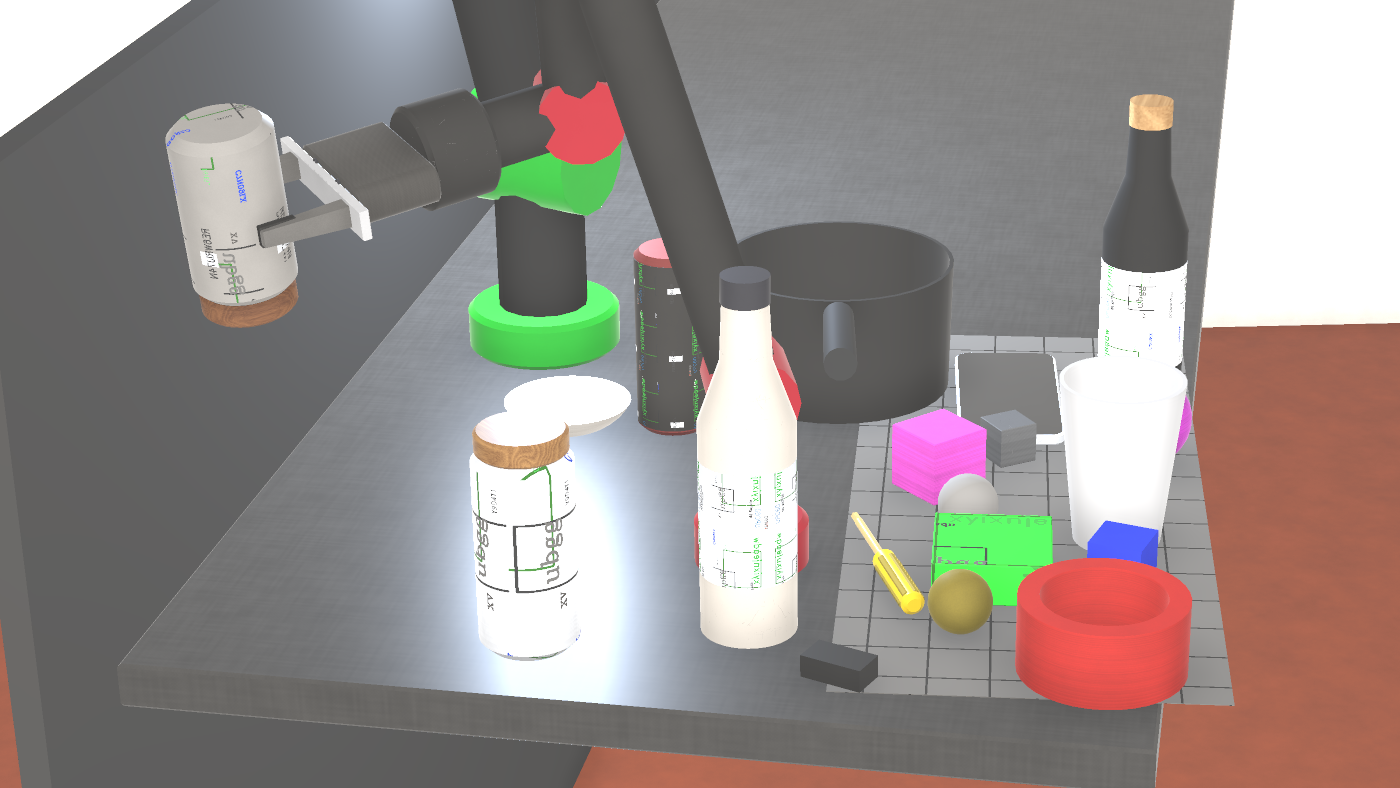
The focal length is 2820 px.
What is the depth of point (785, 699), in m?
1.651
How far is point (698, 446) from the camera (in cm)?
168.2
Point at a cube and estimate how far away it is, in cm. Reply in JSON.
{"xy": [935, 452], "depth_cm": 187.5}
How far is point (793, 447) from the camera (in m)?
1.678
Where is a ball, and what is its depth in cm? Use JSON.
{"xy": [960, 601], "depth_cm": 169.8}
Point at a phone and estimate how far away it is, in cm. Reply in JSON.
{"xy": [1011, 390], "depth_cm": 205.1}
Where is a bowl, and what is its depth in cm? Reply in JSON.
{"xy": [573, 401], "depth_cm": 205.4}
